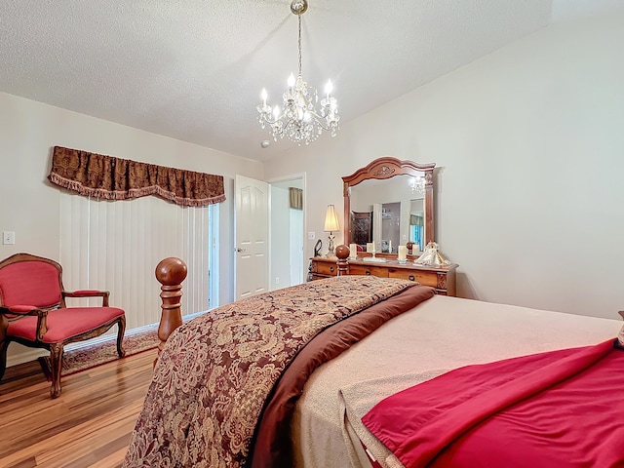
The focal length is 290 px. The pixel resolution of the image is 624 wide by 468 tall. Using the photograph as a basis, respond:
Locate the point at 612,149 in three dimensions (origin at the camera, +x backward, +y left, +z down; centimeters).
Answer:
(-224, -235, -66)

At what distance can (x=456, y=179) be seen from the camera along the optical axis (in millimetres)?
2943

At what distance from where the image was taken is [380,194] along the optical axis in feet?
11.1

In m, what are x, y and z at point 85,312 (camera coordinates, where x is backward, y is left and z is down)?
(-2.45, 1.93, 0.67)

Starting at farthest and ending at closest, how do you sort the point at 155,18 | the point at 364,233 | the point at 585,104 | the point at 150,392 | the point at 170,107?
the point at 364,233
the point at 170,107
the point at 585,104
the point at 155,18
the point at 150,392

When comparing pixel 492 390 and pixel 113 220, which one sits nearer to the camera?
pixel 492 390

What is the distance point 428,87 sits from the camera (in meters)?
3.12

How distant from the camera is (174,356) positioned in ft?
3.50

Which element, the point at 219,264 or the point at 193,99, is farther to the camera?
the point at 219,264

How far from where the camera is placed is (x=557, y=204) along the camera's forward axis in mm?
2441

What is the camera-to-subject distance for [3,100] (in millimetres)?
2412

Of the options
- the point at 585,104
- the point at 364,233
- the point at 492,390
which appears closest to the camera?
the point at 492,390

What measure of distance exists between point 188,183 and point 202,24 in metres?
1.97

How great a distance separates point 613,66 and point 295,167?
10.8ft

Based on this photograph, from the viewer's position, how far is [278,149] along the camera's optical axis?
14.1 ft

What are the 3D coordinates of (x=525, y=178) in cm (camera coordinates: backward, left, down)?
(-258, -192, -50)

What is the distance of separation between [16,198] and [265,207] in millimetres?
2751

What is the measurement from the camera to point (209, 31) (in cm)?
211

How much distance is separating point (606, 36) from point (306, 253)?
3.57 metres

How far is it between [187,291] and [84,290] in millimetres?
1085

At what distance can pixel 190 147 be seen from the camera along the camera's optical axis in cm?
374

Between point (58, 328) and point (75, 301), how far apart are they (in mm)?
863
